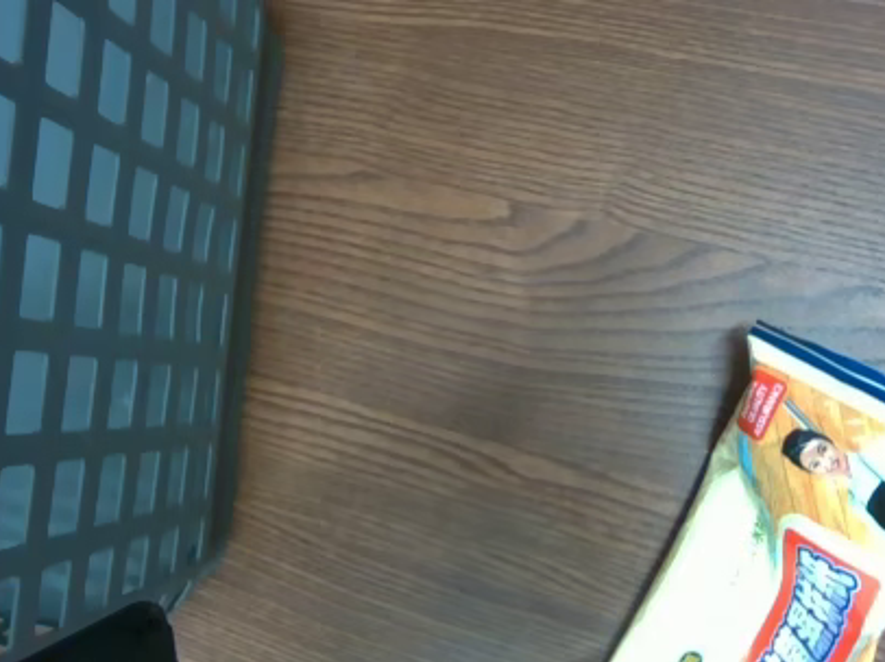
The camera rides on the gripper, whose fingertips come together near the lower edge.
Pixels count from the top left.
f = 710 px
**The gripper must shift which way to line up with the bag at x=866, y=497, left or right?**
right

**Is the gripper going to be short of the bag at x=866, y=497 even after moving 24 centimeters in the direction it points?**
no

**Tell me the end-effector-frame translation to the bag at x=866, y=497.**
13.4 centimeters right, 8.9 centimeters down, 16.5 centimeters forward

